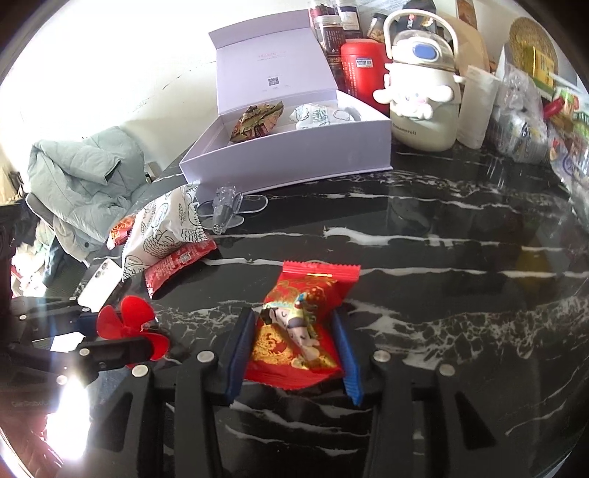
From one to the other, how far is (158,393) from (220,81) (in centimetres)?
49.7

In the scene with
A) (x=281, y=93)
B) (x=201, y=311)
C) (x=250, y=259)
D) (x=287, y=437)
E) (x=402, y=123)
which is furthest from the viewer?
(x=281, y=93)

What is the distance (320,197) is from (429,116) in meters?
0.159

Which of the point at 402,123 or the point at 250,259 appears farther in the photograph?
the point at 402,123

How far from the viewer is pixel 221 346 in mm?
82

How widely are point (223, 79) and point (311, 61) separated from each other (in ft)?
0.589

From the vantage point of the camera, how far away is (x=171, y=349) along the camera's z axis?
0.130 meters

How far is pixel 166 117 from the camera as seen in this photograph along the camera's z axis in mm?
654

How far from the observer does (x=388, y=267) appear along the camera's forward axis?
14.6cm

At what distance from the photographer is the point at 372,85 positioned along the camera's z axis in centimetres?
33.4

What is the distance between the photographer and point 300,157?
0.710ft

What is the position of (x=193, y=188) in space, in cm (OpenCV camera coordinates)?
(-10.6, -5.5, 22.0)

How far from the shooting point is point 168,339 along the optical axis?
0.126 m

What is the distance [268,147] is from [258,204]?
2.30 inches

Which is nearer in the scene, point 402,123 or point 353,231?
point 353,231

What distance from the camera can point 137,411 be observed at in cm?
4.0

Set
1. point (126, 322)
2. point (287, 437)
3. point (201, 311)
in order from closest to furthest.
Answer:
point (287, 437) < point (126, 322) < point (201, 311)

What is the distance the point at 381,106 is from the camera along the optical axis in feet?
1.186

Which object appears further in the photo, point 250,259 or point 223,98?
point 223,98

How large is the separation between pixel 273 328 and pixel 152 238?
0.136 meters

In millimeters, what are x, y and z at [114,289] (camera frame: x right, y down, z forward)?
(-184, 48, 173)

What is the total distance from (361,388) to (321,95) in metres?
0.426

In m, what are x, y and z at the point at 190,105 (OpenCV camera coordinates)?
(-0.353, -0.467, 0.619)
